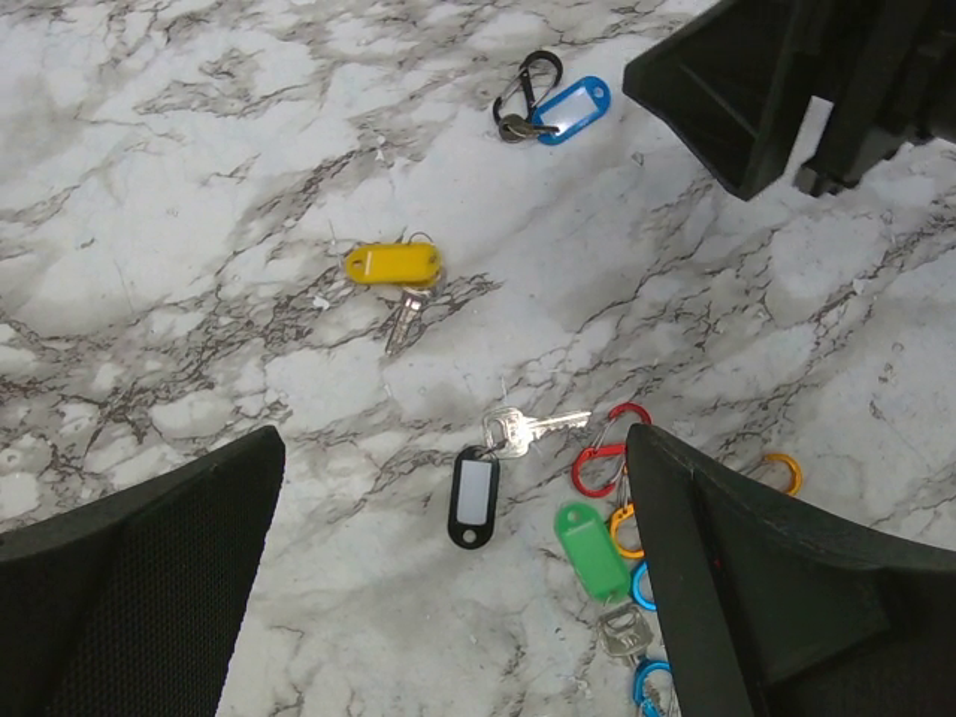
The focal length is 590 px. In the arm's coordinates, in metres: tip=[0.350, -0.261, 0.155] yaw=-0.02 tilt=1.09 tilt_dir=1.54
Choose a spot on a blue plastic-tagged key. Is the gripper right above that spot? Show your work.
Blue plastic-tagged key: pixel (583, 103)
Going straight down, the gripper lands at: (462, 465)
Error right in the picture ≈ 0.066 m
Error up in the picture ≈ 0.194 m
Picture right, in the arm's axes = (cos(yaw), sin(yaw)) = (cos(-0.02), sin(-0.02)) = (1.000, -0.020)
Picture up, in the arm's axes = (-sin(yaw), cos(yaw)) = (0.020, 1.000)
Move = error right × picture right + error up × picture up = 0.066 × (1.000, -0.020) + 0.194 × (0.020, 1.000) = (0.070, 0.193) m
Goal = tip + move = (0.350, -0.261) + (0.070, 0.193) = (0.420, -0.068) m
Length of the move = √(0.070² + 0.193²) = 0.205 m
Lined up (within 0.02 m)? 0.205 ≥ 0.02, so no
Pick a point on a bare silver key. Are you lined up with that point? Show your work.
Bare silver key: pixel (519, 432)
Going straight down, the gripper lands at: (462, 465)
Error right in the picture ≈ 0.028 m
Error up in the picture ≈ 0.017 m
Picture right, in the arm's axes = (cos(yaw), sin(yaw)) = (cos(-0.02), sin(-0.02)) = (1.000, -0.020)
Picture up, in the arm's axes = (-sin(yaw), cos(yaw)) = (0.020, 1.000)
Move = error right × picture right + error up × picture up = 0.028 × (1.000, -0.020) + 0.017 × (0.020, 1.000) = (0.028, 0.016) m
Goal = tip + move = (0.350, -0.261) + (0.028, 0.016) = (0.378, -0.245) m
Length of the move = √(0.028² + 0.016²) = 0.032 m
Lined up (within 0.02 m)? 0.032 ≥ 0.02, so no
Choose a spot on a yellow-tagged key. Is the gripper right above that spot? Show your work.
Yellow-tagged key: pixel (377, 262)
Going straight down, the gripper lands at: (462, 465)
Error right in the picture ≈ -0.043 m
Error up in the picture ≈ 0.101 m
Picture right, in the arm's axes = (cos(yaw), sin(yaw)) = (cos(-0.02), sin(-0.02)) = (1.000, -0.020)
Picture up, in the arm's axes = (-sin(yaw), cos(yaw)) = (0.020, 1.000)
Move = error right × picture right + error up × picture up = -0.043 × (1.000, -0.020) + 0.101 × (0.020, 1.000) = (-0.041, 0.102) m
Goal = tip + move = (0.350, -0.261) + (-0.041, 0.102) = (0.309, -0.159) m
Length of the move = √((-0.041)² + 0.102²) = 0.110 m
Lined up (within 0.02 m)? 0.110 ≥ 0.02, so no
